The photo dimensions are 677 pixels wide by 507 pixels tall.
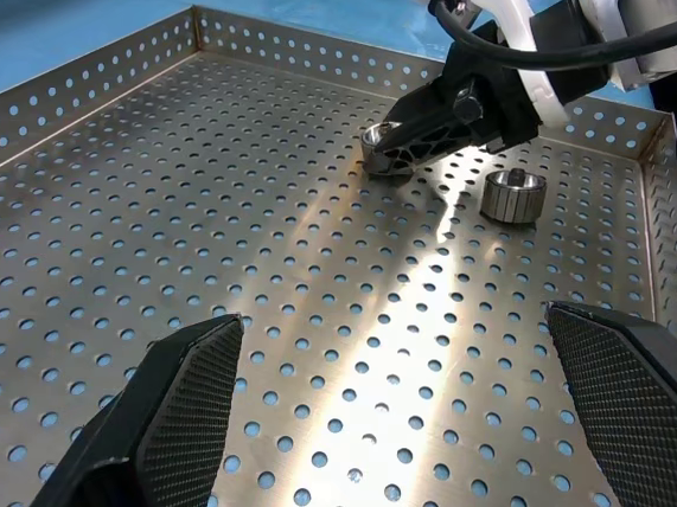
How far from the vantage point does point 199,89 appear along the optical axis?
0.357 meters

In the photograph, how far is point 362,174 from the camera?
0.301 meters

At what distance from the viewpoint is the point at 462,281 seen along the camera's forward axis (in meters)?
0.245

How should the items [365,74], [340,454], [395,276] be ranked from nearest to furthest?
1. [340,454]
2. [395,276]
3. [365,74]

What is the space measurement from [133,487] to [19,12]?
57.0cm

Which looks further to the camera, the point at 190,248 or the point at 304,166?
the point at 304,166

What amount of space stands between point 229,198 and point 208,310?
8.3 cm

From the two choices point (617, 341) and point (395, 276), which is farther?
point (395, 276)

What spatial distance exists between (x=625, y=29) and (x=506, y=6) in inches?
2.01

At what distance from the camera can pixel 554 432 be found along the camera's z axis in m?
0.189

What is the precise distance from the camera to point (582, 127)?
339mm

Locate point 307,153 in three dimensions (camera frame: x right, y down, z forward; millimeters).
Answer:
(-20, -65, 308)

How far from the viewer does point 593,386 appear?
0.284 ft

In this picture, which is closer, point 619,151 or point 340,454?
point 340,454

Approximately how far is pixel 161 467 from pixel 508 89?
0.227 metres

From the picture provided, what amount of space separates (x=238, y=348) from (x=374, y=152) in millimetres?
212

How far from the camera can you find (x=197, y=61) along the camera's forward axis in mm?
389

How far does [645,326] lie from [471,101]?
0.589 feet

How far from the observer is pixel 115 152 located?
298 millimetres

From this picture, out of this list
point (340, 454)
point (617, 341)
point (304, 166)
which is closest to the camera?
point (617, 341)

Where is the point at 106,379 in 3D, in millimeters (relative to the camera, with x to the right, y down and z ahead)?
(-96, 52, 193)

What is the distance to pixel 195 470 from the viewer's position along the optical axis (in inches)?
3.02

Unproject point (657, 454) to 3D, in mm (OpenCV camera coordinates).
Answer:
(47, 30, 67)
